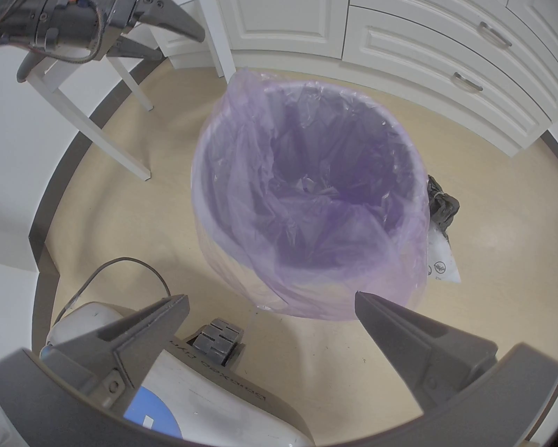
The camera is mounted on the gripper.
What distance is pixel x=319, y=84 from the camera at? Tell me briefly.
Answer:
Maybe 18 cm.
Determine whether pixel x=179, y=276 is positioned at a distance of less than 80 cm from the camera. Answer yes or no.
Answer:
Yes
how far away is pixel x=235, y=48 from the camera in this shot
Tell me briefly.
Answer:
47 cm or so.
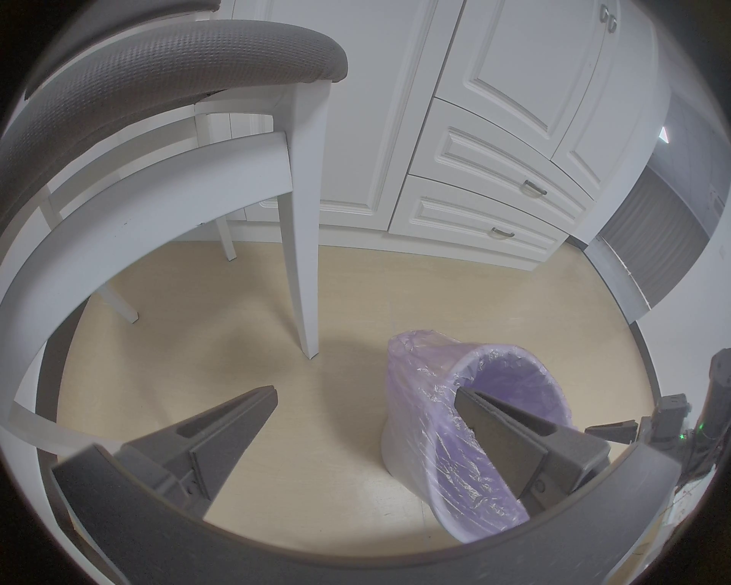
What distance is pixel x=278, y=329 from the camera at? Tell me briefly.
Answer:
Maybe 41 cm.
Determine whether pixel x=281, y=337 is positioned at a distance of less than 94 cm from the camera. Answer yes or no.
Answer:
Yes
how far away is pixel x=497, y=372 from the camera in this shot
Tell me briefly.
Answer:
22 cm or so.
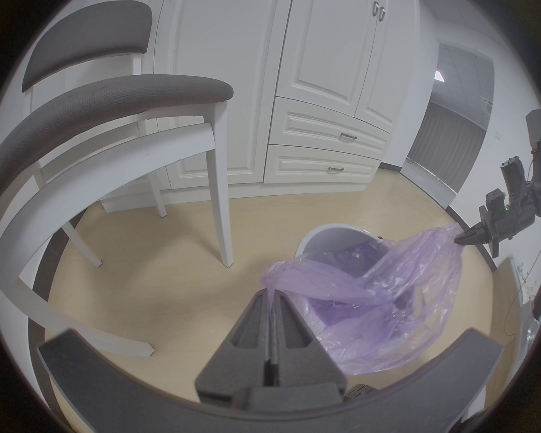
What distance is pixel x=329, y=199 from the camera at? Tell me briefly.
Answer:
Maybe 80 cm.
Determine whether pixel x=372, y=128 is positioned at a distance of less than 100 cm from the camera. Answer yes or no.
Answer:
Yes
how far away is pixel x=201, y=200 from the camera in this shot
Tell me briefly.
Answer:
63 cm or so.
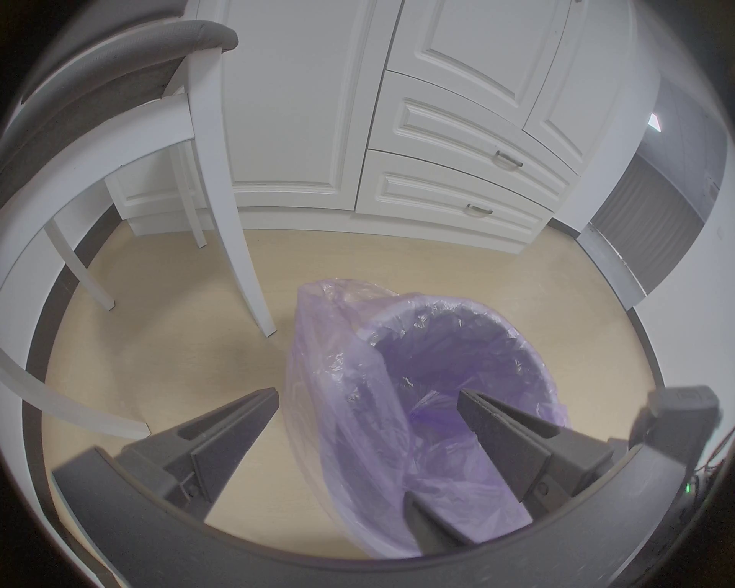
What distance is pixel x=330, y=390 from the camera at? Tell me briefly.
Answer:
Maybe 12 cm.
Determine whether pixel x=464, y=131 is positioned at a distance of less than 26 cm from the camera. Answer yes or no.
Answer:
No
how far away is pixel x=265, y=227 from the camera in this shot
Tell me briefly.
Answer:
55 cm or so.
